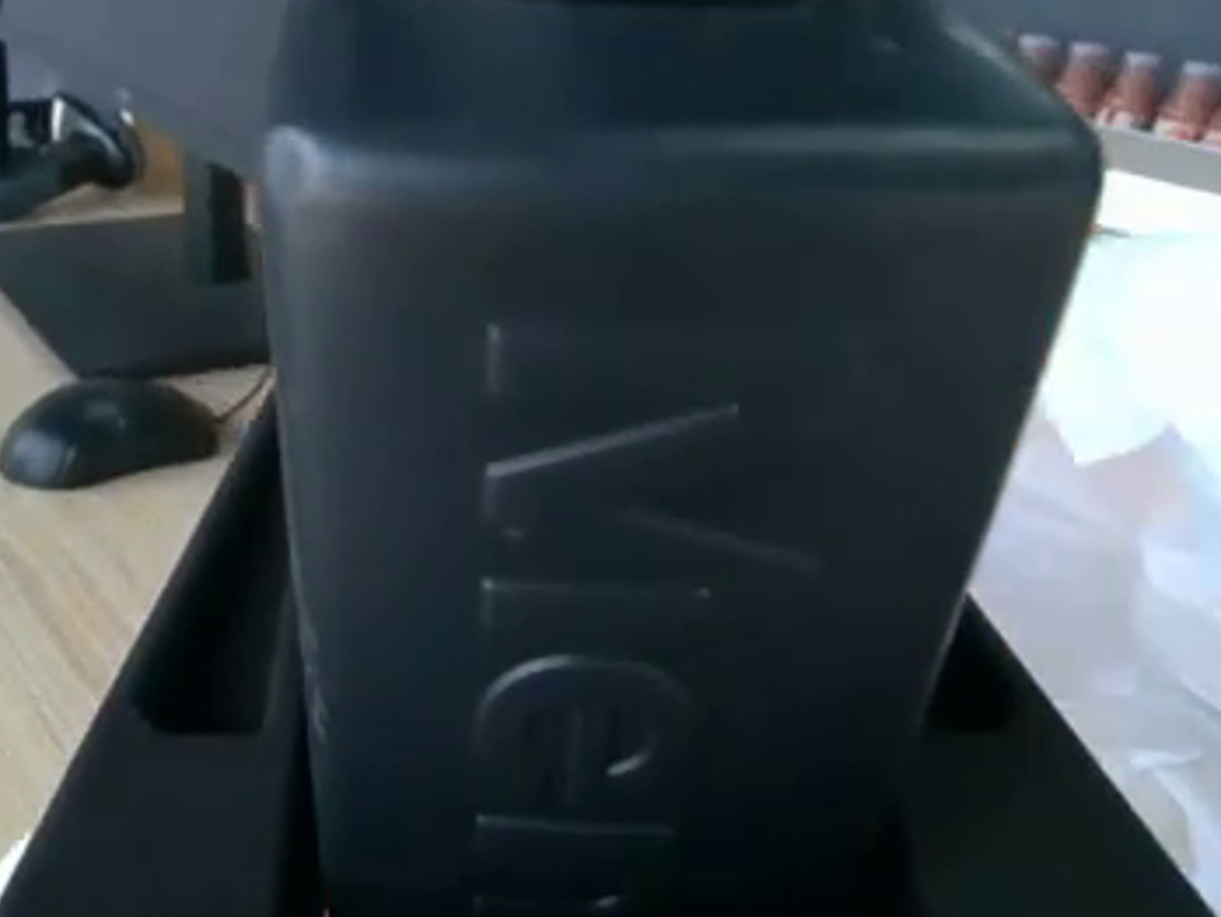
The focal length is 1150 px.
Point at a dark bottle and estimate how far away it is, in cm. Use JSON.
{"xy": [662, 166], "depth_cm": 5.0}
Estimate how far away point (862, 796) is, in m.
0.072
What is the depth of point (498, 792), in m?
0.071
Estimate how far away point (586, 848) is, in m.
0.074
